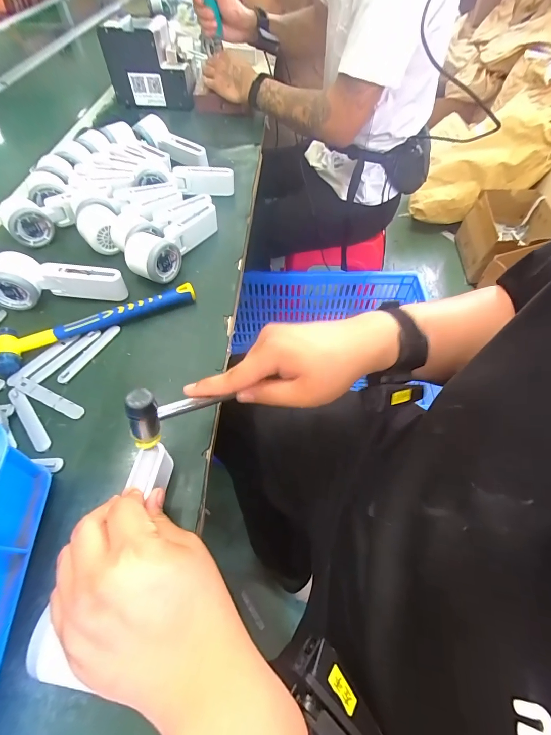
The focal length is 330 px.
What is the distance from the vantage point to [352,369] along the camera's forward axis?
0.294m

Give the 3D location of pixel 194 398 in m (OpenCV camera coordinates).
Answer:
(-0.073, 0.028, 0.298)

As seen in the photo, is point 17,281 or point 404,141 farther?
point 404,141

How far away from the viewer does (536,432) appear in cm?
21.0

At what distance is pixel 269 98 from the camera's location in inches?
27.32

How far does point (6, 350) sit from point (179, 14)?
1757 mm

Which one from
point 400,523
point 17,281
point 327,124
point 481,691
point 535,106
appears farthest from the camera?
point 535,106

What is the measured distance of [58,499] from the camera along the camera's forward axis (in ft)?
1.048

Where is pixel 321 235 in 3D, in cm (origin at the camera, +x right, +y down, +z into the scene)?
(12.6, -36.3, 90.6)

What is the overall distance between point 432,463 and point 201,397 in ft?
0.684

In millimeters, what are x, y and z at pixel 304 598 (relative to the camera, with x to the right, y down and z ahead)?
(64, 516, 734)

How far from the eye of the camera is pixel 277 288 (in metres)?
1.041

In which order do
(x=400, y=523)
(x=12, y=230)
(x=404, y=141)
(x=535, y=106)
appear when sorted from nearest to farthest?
(x=400, y=523)
(x=12, y=230)
(x=404, y=141)
(x=535, y=106)

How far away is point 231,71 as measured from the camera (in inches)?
28.91

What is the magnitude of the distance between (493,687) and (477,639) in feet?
0.070

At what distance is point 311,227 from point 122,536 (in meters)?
0.850

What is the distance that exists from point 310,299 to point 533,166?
1.248 meters

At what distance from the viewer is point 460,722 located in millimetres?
176

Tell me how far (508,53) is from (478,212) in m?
1.249

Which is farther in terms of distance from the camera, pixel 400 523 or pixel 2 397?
pixel 2 397

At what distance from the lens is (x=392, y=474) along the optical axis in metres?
0.327

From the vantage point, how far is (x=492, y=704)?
165mm

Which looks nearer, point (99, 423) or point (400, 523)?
point (400, 523)
